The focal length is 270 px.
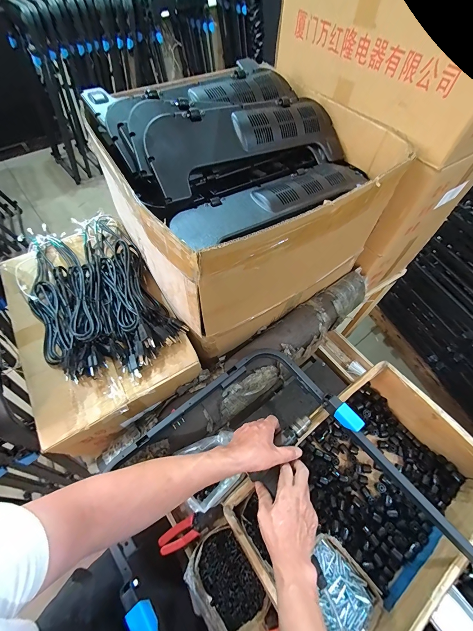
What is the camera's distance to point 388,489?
26.39 inches

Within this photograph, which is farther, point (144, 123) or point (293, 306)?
point (293, 306)

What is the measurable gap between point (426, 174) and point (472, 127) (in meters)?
0.099

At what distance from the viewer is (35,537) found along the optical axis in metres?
0.278

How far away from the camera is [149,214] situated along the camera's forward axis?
0.422 metres

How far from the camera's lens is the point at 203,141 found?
0.522 meters

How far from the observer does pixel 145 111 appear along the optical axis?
0.532 meters

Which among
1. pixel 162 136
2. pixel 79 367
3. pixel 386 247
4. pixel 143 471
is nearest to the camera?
pixel 143 471

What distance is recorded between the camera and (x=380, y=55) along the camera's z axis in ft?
1.738

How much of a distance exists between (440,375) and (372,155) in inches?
49.53

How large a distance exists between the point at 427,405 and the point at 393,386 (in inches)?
3.10

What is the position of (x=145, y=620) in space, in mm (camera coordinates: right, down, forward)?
(-133, 449, 395)

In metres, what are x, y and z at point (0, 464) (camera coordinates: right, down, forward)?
(-0.489, 0.308, 0.558)

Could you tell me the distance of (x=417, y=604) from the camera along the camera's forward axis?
1.560ft

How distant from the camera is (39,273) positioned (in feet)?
2.272

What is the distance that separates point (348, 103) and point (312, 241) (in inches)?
14.92

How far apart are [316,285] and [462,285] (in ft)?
2.993

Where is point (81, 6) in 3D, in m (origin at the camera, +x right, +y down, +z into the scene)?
(-0.915, -1.826, 1.586)

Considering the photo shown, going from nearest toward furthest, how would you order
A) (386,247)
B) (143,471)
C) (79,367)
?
1. (143,471)
2. (79,367)
3. (386,247)

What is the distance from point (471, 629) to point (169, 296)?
2.907 feet

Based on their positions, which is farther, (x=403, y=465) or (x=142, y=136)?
(x=403, y=465)

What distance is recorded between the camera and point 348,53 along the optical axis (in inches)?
22.52

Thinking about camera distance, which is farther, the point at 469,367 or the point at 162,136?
the point at 469,367
